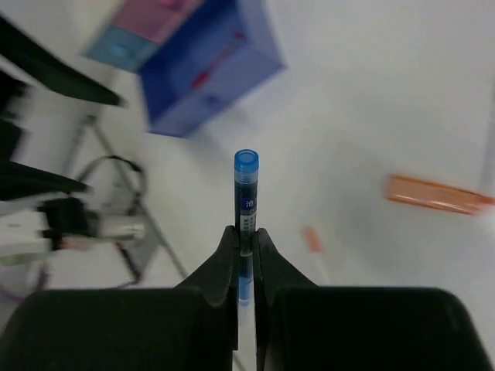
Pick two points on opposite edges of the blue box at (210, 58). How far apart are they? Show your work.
Real size ≈ 22.1 cm
Edges: (146, 103), (266, 19)
Size in the image = sqrt((266 - 146)^2 + (103 - 19)^2) = 146 px
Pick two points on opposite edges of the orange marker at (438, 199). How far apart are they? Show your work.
Real size ≈ 2.4 cm
Edges: (437, 209), (442, 185)
Size in the image = sqrt((442 - 437)^2 + (209 - 185)^2) = 25 px
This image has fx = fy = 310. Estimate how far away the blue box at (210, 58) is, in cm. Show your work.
Distance from the camera = focal length * real size / size in the image = 310 * 22.1 / 146 = 46.9 cm
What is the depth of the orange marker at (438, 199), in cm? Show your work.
Distance from the camera = focal length * real size / size in the image = 310 * 2.4 / 25 = 29.8 cm
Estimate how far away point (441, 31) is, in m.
0.30
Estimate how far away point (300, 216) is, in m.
0.40
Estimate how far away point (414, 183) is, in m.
0.31
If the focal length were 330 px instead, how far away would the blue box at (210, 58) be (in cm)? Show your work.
Distance from the camera = focal length * real size / size in the image = 330 * 22.1 / 146 = 50.0 cm
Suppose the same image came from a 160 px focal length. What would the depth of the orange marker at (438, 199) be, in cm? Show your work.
Distance from the camera = focal length * real size / size in the image = 160 * 2.4 / 25 = 15.4 cm
